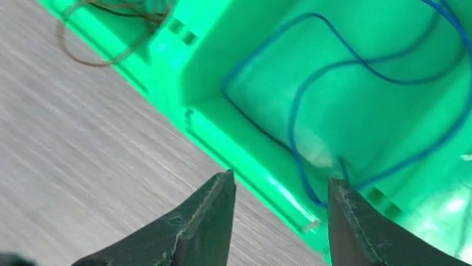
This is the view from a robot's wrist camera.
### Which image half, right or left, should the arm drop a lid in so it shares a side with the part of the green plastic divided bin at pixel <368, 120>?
Right

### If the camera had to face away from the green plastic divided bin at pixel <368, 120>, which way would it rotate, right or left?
Left

